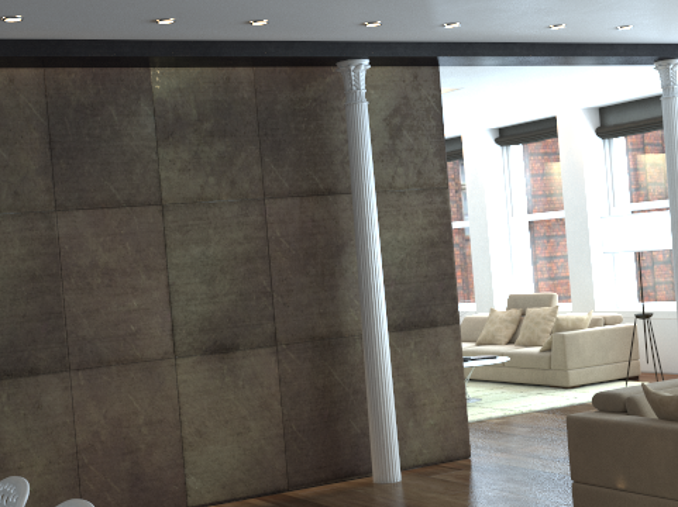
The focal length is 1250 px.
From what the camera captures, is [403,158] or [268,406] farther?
[403,158]

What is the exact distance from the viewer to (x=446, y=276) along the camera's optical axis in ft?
30.3

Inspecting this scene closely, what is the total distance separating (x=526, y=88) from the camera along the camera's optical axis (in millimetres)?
11980

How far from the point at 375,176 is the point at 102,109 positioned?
6.84 ft

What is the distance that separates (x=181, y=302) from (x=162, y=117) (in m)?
1.21

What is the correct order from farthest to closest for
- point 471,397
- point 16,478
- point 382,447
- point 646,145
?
1. point 646,145
2. point 471,397
3. point 382,447
4. point 16,478

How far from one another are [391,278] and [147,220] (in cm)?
191

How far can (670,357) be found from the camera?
44.3ft

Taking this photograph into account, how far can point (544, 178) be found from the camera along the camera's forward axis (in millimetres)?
15597

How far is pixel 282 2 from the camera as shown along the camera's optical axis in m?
6.87

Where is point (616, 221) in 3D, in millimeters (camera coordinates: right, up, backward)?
(2686, 305, -12309)

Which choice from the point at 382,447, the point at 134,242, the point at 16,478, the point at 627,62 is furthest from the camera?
the point at 627,62

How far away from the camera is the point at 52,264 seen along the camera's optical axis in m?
7.70

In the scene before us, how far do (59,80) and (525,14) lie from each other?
2.96 metres

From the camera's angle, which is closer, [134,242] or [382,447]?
[134,242]

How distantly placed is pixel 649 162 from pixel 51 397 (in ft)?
27.9

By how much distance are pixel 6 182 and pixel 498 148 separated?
9.55 m

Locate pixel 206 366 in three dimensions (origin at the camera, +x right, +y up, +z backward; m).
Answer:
(-0.88, -0.75, -8.21)

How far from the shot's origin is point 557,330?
507 inches

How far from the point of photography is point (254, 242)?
27.6 feet

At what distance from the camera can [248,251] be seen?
8.41 m

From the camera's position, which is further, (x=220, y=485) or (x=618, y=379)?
(x=618, y=379)

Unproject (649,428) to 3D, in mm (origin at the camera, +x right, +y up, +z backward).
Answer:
(1590, -903, -6514)
